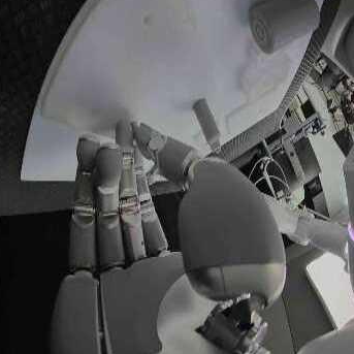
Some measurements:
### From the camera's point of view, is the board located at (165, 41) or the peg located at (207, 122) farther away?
peg

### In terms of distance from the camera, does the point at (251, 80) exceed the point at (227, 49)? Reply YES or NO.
YES

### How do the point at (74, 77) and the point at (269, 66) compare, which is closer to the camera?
point at (74, 77)

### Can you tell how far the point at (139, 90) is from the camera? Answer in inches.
3.8

